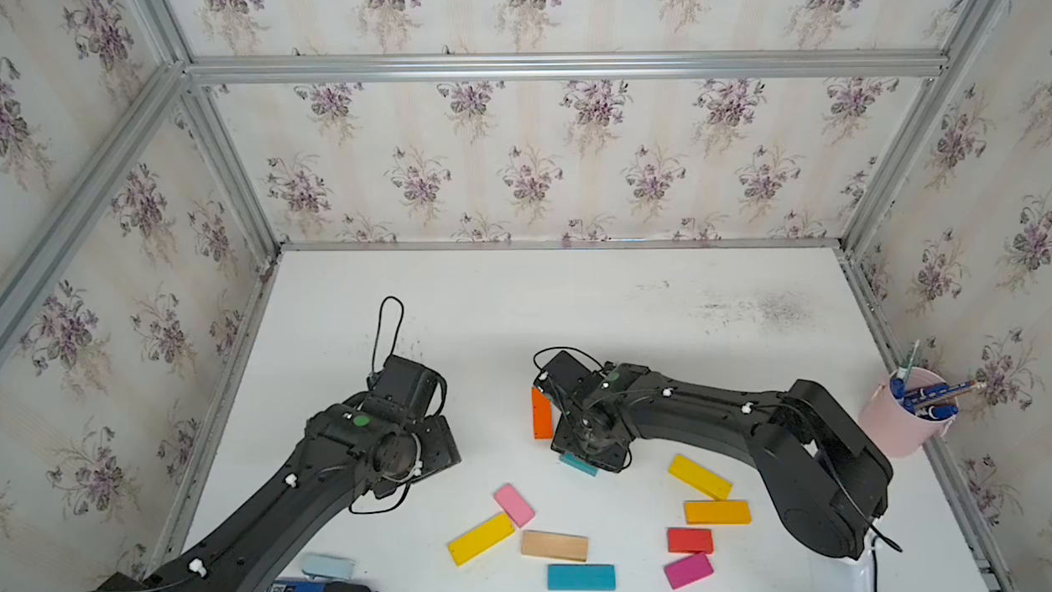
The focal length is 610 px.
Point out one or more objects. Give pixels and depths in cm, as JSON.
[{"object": "natural wood block", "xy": [544, 545], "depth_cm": 85.6}, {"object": "red wooden block", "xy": [698, 539], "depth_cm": 85.5}, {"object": "amber yellow wooden block", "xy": [695, 510], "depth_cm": 88.8}, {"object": "magenta wooden block", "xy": [688, 568], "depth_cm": 83.5}, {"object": "long teal wooden block", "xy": [559, 577], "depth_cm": 82.4}, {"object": "yellow wooden block", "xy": [685, 470], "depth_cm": 91.0}]
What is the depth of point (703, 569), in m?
0.834
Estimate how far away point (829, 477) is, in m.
0.526
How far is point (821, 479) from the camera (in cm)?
51.0
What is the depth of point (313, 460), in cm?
54.4
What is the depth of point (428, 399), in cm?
69.3
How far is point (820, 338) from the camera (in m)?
1.104
